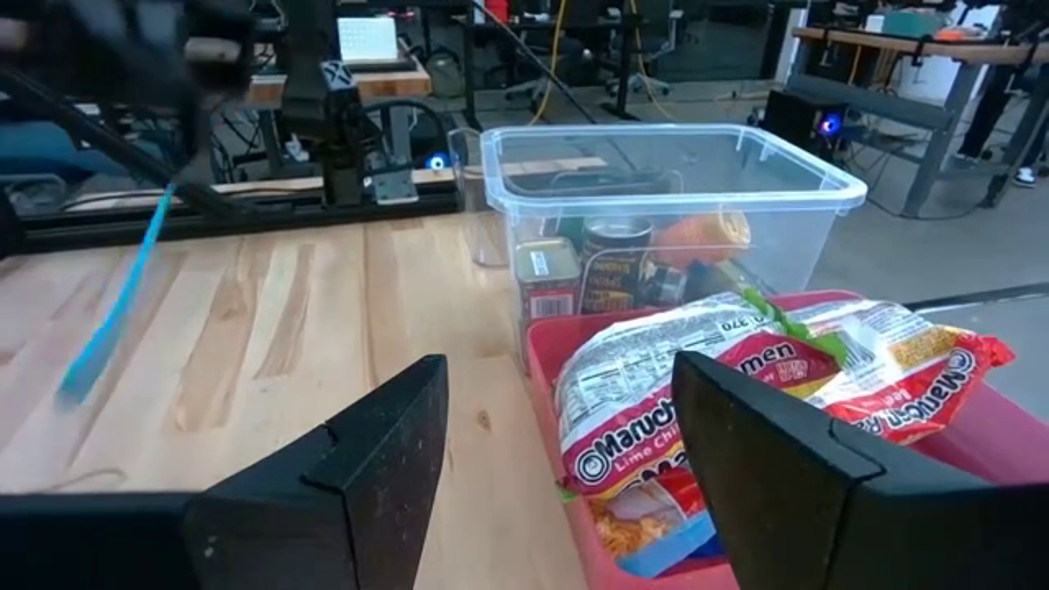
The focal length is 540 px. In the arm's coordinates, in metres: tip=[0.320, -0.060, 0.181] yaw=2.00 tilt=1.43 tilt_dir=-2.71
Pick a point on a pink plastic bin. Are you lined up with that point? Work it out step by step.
Pink plastic bin: at (992, 443)
Spot straight below the gripper: below the picture
Offset right in the picture ≈ 0.267 m
Offset up in the picture ≈ 0.152 m
Picture right, in the arm's axes = (cos(yaw), sin(yaw)) = (cos(2.00), sin(2.00)) = (-0.416, 0.909)
Picture up, in the arm's axes = (-sin(yaw), cos(yaw)) = (-0.909, -0.416)
Move = offset right × picture right + offset up × picture up = 0.267 × (-0.416, 0.909) + 0.152 × (-0.909, -0.416) = (-0.249, 0.179) m
Target = tip + move = (0.320, -0.060) + (-0.249, 0.179) = (0.071, 0.119) m
Distance to move = √((-0.249)² + 0.179²) = 0.307 m
Lined up (within 0.02 m)? 0.307 ≥ 0.02, so no
